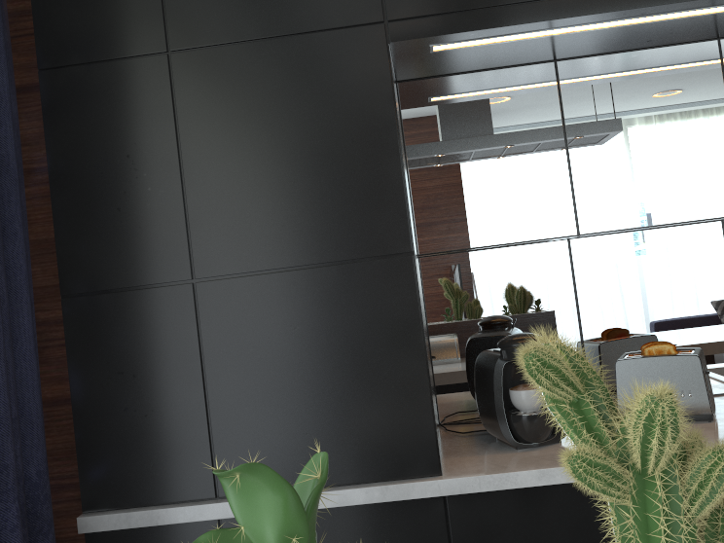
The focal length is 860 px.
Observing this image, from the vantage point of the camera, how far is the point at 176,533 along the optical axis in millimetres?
2235

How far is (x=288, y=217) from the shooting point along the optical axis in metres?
2.20

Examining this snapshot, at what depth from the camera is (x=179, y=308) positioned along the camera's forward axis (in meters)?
2.23

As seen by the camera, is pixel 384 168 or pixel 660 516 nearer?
pixel 660 516

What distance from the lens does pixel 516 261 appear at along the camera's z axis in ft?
9.28

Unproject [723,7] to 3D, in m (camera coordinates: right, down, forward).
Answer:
(0.95, -0.69, 2.22)

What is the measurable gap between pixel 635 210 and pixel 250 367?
1259 mm

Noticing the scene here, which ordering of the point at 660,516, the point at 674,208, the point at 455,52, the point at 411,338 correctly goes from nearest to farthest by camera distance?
the point at 660,516, the point at 411,338, the point at 455,52, the point at 674,208

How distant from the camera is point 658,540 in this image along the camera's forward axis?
704mm

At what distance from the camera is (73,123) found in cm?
225

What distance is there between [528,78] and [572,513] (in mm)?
1281

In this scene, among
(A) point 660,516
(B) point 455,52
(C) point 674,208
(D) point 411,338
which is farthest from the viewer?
(C) point 674,208

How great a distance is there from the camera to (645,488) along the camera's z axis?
0.71 metres

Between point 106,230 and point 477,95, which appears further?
point 477,95

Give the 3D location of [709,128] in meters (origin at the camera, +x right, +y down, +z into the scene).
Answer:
(1.06, -0.43, 2.58)

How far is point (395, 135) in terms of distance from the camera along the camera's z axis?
2.18 metres

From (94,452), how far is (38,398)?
0.21m

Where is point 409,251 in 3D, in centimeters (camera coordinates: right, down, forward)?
(12, -5, 218)

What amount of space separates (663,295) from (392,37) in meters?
1.28

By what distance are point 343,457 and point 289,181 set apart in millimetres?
715

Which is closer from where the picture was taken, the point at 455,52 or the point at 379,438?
the point at 379,438

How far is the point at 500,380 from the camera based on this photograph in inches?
93.5

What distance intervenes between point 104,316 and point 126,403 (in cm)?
23
